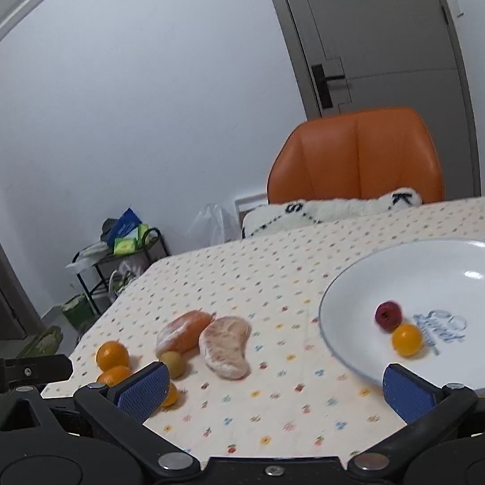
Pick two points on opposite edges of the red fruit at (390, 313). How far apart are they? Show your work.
Physical span ≈ 2.4 cm
Edges: (379, 325), (399, 305)
Span in the image = √((399 − 379)² + (325 − 305)²) = 28 px
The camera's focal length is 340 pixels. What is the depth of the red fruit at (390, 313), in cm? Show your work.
Distance = focal length × physical span / span in the image = 340 × 2.4 / 28 = 29.1 cm
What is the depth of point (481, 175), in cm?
151.5
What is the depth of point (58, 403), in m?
0.077
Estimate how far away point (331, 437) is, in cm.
21.2
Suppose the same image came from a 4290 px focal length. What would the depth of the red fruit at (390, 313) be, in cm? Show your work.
Distance = focal length × physical span / span in the image = 4290 × 2.4 / 28 = 367.7 cm
